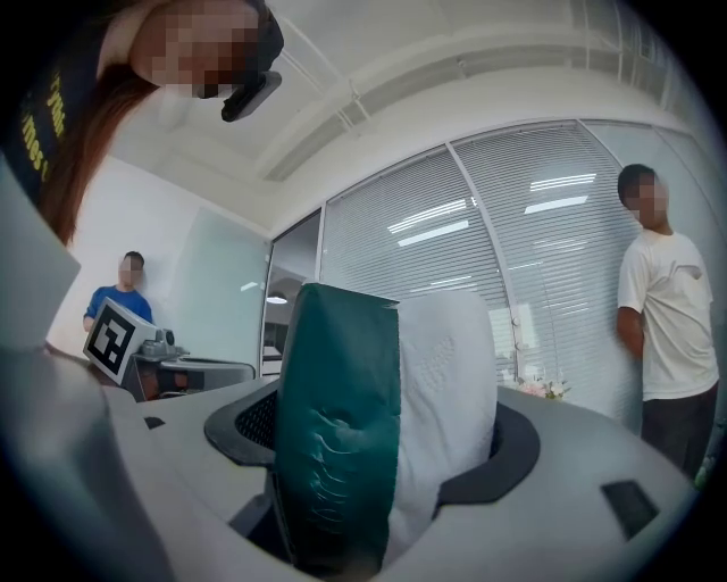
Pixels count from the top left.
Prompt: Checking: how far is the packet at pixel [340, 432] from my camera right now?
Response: 0.06 metres.

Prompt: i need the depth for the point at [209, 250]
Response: 1.22 metres.

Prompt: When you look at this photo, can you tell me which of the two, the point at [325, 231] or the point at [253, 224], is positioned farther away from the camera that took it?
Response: The point at [253, 224].

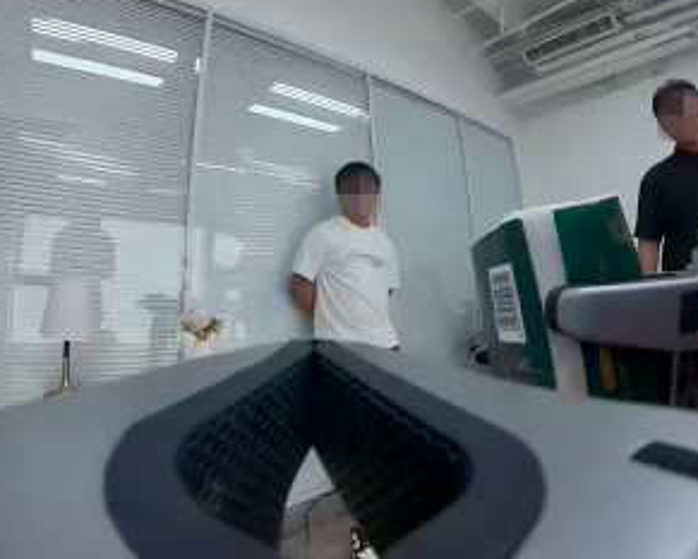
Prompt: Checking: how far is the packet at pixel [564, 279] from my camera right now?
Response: 0.17 metres.

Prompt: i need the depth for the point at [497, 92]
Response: 3.37 metres.

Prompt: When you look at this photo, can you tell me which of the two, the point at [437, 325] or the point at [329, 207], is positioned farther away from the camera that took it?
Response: The point at [437, 325].

